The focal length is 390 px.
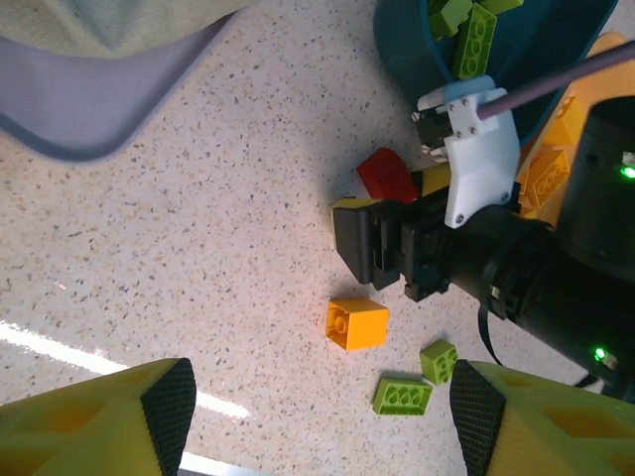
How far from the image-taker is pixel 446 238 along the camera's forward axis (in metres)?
0.232

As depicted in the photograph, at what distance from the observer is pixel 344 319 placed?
0.304 m

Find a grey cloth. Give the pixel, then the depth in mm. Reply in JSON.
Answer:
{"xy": [109, 25], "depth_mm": 188}

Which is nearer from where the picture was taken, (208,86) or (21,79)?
(21,79)

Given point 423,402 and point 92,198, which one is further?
point 423,402

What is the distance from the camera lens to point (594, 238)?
0.511 feet

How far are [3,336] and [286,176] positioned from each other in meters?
0.195

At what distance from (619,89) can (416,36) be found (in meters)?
0.294

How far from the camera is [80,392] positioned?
7.1cm

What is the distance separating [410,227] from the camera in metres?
0.219

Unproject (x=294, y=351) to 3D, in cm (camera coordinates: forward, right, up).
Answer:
(31.1, -1.9, -9.2)

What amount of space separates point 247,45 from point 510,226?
19.9 centimetres

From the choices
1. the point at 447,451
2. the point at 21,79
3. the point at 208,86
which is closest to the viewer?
the point at 21,79

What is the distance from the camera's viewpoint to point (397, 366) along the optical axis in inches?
14.70

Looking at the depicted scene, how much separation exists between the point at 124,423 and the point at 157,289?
202mm

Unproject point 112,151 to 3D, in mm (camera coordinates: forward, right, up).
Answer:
(222, -118, 50)

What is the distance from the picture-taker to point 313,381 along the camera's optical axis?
32.6cm

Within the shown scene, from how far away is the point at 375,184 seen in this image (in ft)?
1.005
